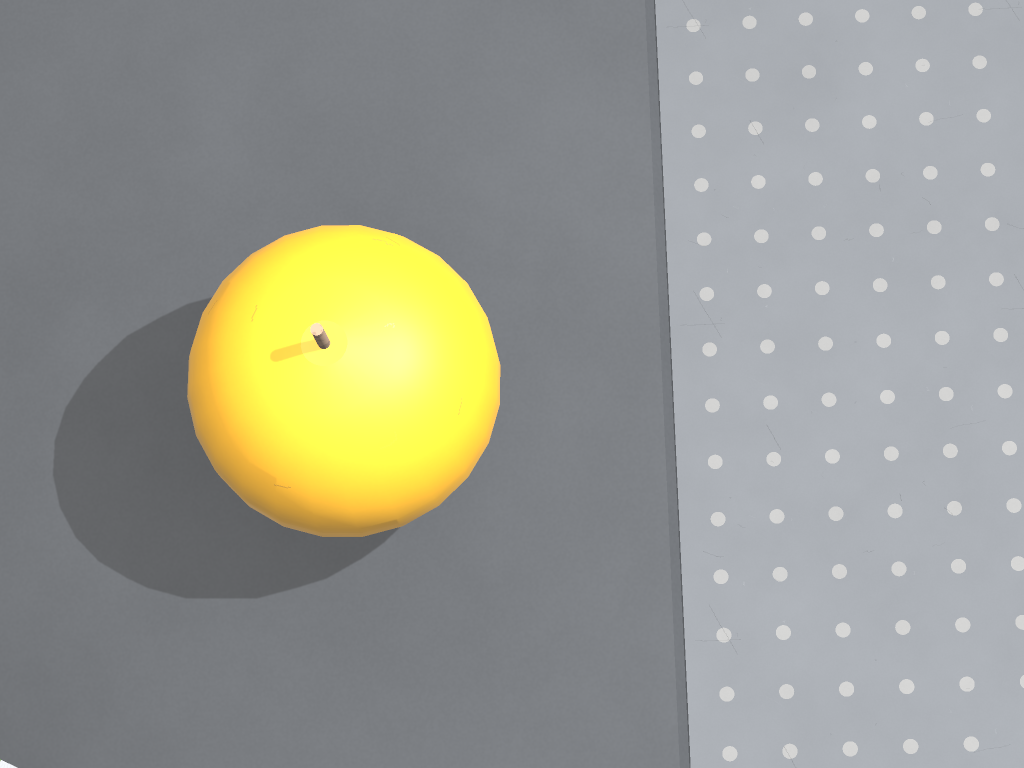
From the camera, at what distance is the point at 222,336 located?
564 mm

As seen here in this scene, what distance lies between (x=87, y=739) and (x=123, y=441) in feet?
0.214

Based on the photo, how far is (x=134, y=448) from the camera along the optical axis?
24.22 inches

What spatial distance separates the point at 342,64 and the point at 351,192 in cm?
3.0

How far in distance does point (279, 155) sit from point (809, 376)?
86.0cm

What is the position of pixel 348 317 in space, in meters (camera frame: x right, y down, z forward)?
(-0.032, -0.013, 0.557)

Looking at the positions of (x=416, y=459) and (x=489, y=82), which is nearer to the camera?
(x=416, y=459)

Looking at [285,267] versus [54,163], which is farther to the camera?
[54,163]

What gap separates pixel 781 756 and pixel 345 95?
84.0cm

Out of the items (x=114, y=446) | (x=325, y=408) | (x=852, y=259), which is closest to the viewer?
(x=325, y=408)

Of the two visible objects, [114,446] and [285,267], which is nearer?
[285,267]

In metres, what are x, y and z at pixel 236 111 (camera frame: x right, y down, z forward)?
(-0.062, -0.061, 0.633)

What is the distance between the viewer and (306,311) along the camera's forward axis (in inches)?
21.97

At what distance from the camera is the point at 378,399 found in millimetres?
554

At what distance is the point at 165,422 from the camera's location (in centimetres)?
61.6

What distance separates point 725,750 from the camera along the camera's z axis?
1.418m

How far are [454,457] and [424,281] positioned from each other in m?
0.036

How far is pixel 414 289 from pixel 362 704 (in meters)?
0.094

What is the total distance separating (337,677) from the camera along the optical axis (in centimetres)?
59.9

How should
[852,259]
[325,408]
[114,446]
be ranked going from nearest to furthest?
[325,408] < [114,446] < [852,259]

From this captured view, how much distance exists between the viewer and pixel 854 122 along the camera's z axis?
4.907 ft

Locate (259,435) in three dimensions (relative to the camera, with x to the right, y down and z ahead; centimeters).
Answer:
(-5.0, 1.0, 55.8)

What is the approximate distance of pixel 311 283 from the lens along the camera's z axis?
1.839 feet
